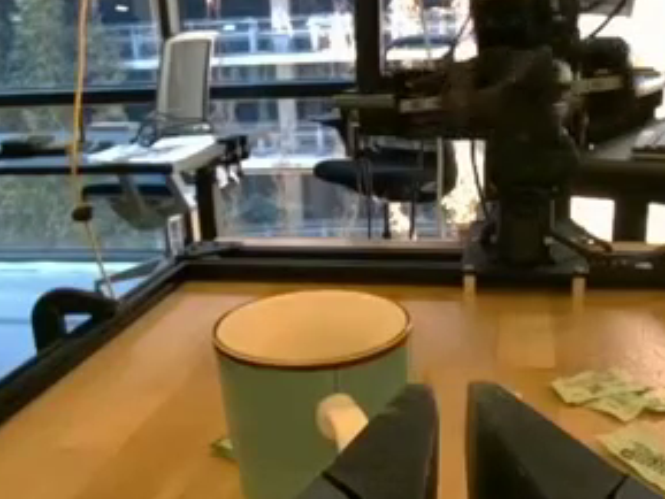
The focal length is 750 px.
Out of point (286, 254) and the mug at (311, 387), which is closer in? The mug at (311, 387), it seems.
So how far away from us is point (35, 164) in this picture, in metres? Point (35, 164) sits about 2.145 m away.
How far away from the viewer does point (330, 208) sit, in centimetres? Close to 333.2 cm.
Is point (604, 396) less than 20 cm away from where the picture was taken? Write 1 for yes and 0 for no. 0
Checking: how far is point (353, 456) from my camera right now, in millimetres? The camera is 79 mm from point (353, 456).
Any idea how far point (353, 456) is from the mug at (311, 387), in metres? 0.239 m or so.
